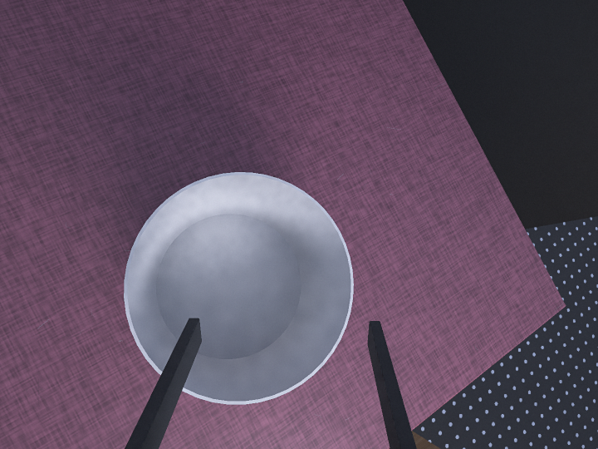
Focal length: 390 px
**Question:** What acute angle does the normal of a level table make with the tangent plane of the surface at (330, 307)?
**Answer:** 5 degrees

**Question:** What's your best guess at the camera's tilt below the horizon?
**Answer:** 72 degrees

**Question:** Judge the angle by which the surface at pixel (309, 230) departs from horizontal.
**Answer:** 84 degrees

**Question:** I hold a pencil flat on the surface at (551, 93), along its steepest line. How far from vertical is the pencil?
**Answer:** 0 degrees

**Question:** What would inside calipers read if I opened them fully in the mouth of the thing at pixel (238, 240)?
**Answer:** 11.1 centimeters

